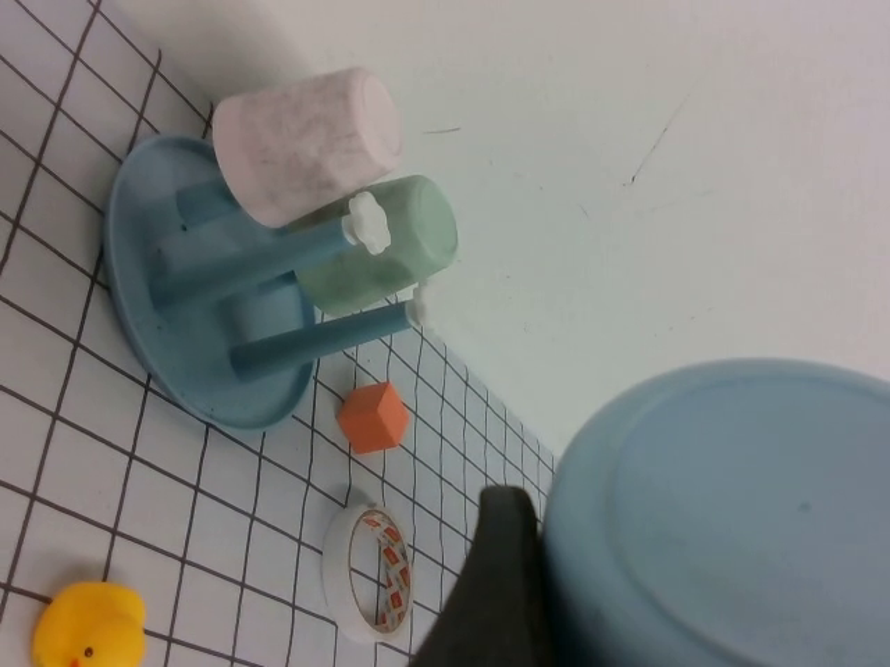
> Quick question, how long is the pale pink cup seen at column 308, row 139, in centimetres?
I'd say 10.4 cm.
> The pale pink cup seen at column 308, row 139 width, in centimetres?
The pale pink cup seen at column 308, row 139: about 6.7 cm.
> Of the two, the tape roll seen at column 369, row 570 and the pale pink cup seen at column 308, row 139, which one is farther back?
The tape roll sits farther back.
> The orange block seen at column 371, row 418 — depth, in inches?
It's about 24.3 in away.
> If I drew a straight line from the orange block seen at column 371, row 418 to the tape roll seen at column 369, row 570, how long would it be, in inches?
I'd say 4.3 in.
